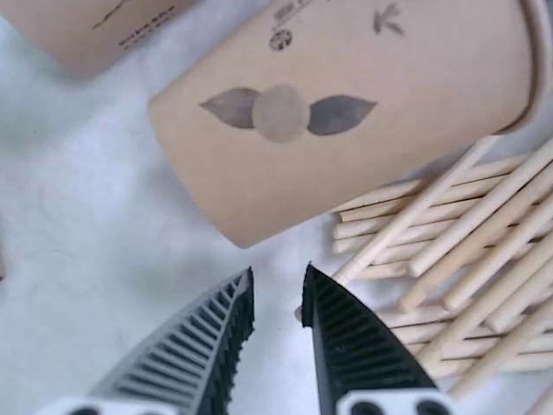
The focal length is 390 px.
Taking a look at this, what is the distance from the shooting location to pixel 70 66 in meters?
0.145

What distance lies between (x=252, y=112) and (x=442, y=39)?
0.153 ft

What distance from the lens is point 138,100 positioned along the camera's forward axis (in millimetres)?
155

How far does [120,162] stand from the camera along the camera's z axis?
15.1cm

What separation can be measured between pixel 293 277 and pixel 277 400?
0.041 metres

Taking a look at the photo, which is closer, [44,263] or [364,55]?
[364,55]

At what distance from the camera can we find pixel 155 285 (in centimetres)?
14.3

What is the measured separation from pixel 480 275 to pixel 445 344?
2.6cm

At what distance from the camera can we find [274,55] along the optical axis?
9.8 centimetres

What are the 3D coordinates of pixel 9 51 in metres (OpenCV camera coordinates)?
(-0.110, -0.064, 0.162)

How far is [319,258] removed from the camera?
5.56 inches

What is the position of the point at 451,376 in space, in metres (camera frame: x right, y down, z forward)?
(0.058, 0.056, 0.131)

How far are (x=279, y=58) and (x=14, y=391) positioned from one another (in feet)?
0.477

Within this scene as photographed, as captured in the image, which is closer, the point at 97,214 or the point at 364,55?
the point at 364,55

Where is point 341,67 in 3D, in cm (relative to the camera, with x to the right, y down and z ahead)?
(1.5, -3.3, 9.4)

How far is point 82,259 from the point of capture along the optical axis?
0.479 ft

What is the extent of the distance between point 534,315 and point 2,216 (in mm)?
194

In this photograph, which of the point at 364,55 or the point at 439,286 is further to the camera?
the point at 439,286

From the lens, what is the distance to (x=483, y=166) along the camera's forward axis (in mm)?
139

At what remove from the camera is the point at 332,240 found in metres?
0.142

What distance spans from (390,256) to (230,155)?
7.0cm
